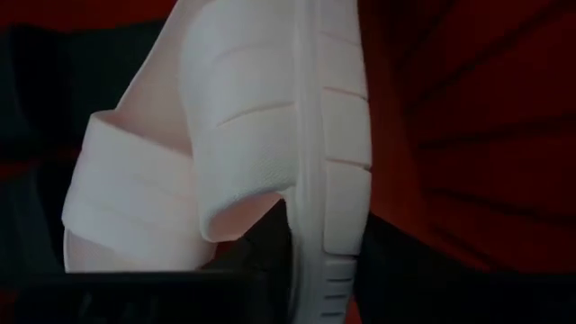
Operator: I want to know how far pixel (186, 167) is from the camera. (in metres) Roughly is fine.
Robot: 0.17 metres
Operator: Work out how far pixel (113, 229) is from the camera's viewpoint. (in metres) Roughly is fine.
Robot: 0.18 metres
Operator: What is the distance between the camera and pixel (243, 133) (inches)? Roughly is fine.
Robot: 3 inches
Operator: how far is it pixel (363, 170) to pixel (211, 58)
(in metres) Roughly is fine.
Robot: 0.06 metres
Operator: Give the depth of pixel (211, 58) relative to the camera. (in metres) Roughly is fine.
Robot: 0.09 metres
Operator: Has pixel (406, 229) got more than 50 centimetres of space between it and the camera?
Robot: no
